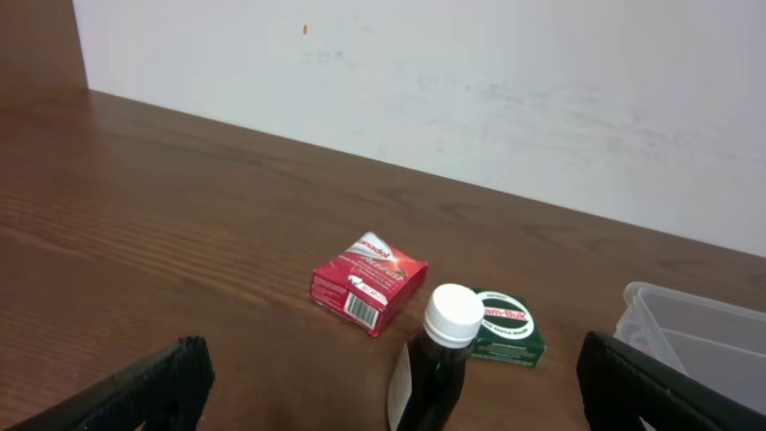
What horizontal direction, left or right, takes the green packet to the red box near 365,283 in this picture? Answer: left
Looking through the camera, how would the green packet near 509,339 have to move, left/right, up/down and forward/back, to end up at the white cap near 456,307? (in cm) Answer: left 6.3 cm, up 5.2 cm, back 11.1 cm
On which side of the gripper does the bottle appear in the picture, right or left? Answer: right
